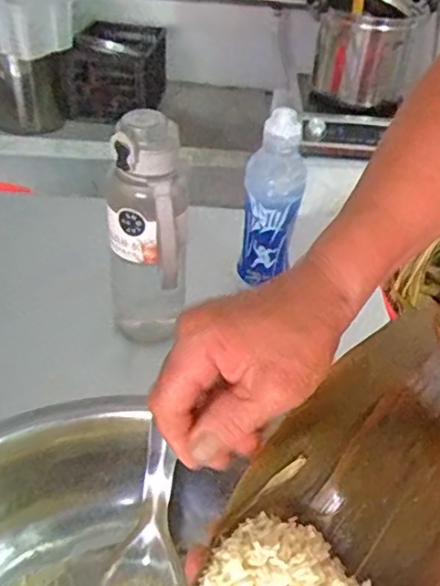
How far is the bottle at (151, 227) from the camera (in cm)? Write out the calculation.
Opposite edges: (147, 109), (147, 345)
Real span ≈ 24.1 cm
Span in pixels = 345 - 109 = 236 px
Focal length ≈ 580 px
Distance = focal length * real span / span in pixels = 580 * 24.1 / 236 = 59.2 cm
